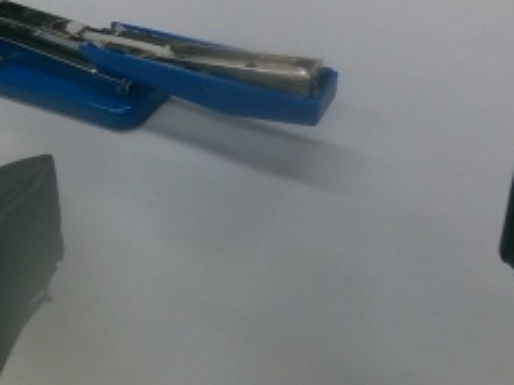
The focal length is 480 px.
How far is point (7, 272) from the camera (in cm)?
7.1
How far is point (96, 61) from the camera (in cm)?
21.4
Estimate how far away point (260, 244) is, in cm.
16.8
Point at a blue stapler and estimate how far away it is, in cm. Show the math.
Pixel: (101, 75)
Endpoints: (121, 128), (144, 29)
Size in the image = sqrt((144 - 121)**2 + (128 - 29)**2) = 102 px
Real size ~ 4.7 cm
Distance = focal length * real size / size in the image = 480 * 4.7 / 102 = 22.1 cm
